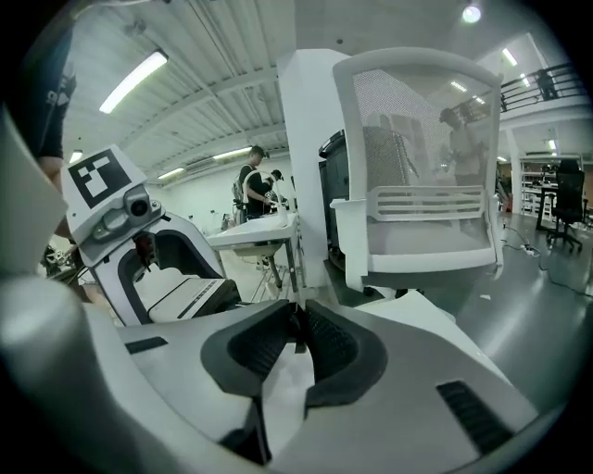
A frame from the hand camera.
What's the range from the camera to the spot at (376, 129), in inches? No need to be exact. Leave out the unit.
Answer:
10
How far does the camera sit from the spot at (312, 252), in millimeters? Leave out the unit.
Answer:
1403
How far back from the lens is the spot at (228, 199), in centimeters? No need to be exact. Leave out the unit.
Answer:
444
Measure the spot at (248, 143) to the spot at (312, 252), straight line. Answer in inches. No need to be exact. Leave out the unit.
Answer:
140
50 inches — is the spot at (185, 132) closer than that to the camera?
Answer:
No.
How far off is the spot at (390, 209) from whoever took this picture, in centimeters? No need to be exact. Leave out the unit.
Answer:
31
